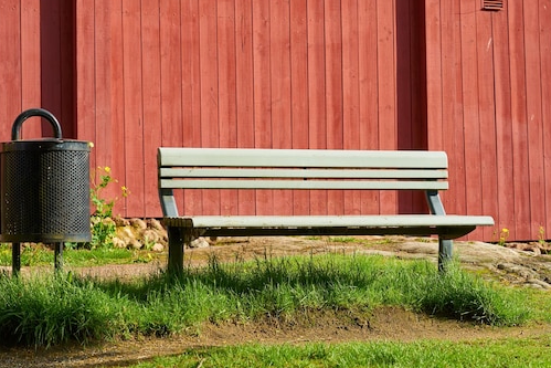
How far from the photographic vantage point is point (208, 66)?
368 inches

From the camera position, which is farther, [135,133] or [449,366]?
[135,133]

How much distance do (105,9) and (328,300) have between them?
4.70 m

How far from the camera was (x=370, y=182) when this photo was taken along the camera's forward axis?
20.8 ft

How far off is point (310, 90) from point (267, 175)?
3454mm

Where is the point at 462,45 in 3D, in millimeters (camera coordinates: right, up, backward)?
(1971, 1458, -10146)

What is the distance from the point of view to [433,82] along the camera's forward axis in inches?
390

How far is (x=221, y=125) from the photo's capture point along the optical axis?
933 centimetres

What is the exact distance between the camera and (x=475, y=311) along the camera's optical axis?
5.42 m

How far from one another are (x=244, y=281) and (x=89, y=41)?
4.23m

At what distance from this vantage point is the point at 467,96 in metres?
10.1

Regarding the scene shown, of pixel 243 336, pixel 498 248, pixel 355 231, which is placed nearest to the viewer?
pixel 243 336

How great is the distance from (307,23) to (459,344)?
18.1 feet

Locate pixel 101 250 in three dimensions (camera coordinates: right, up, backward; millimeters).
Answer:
(-1511, -574, -8366)

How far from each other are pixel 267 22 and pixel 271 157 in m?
3.78

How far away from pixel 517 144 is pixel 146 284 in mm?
6073

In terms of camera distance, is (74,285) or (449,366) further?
(74,285)

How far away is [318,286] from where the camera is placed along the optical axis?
5.51 metres

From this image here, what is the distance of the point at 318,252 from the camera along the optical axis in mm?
7737

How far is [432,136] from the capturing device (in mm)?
9846

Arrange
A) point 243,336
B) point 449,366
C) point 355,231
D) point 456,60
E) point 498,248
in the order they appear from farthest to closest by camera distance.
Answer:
1. point 456,60
2. point 498,248
3. point 355,231
4. point 243,336
5. point 449,366

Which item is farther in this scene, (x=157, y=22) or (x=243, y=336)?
(x=157, y=22)

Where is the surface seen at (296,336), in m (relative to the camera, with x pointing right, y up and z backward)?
(0.11, -0.79, -5.00)
